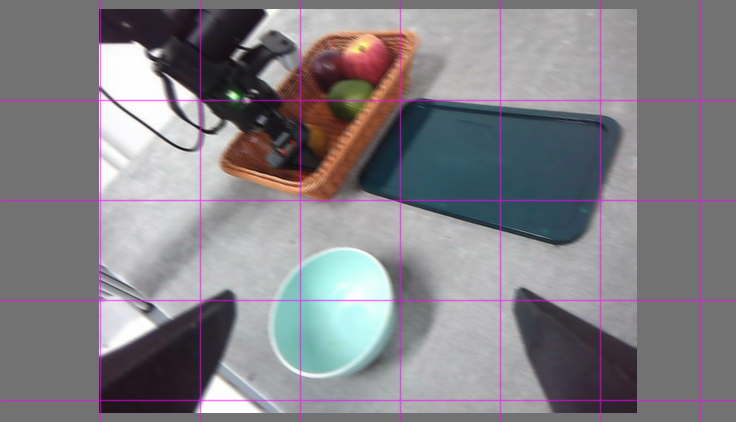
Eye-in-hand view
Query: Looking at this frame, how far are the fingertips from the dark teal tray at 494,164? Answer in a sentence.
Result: The dark teal tray at 494,164 lies roughly 34.3 centimetres from the fingertips.
